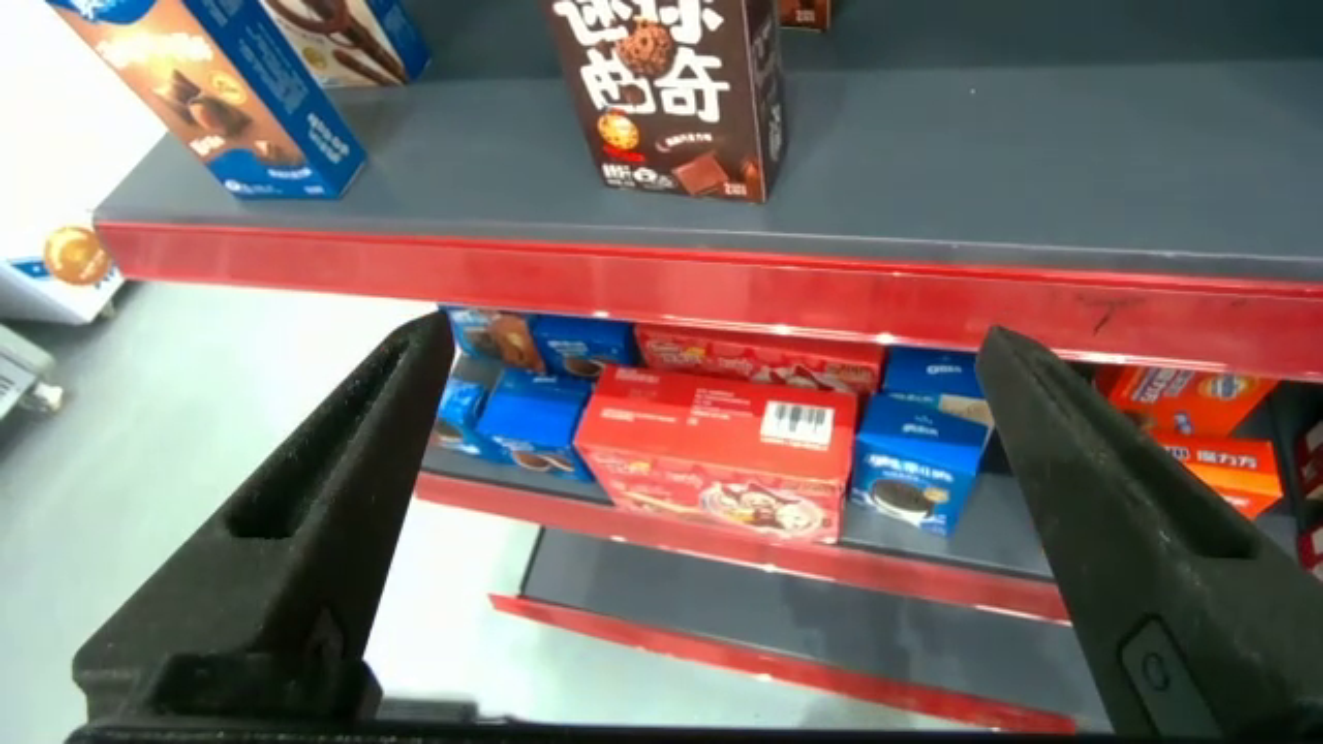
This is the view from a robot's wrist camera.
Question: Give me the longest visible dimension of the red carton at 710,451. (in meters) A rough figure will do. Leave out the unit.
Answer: 0.24

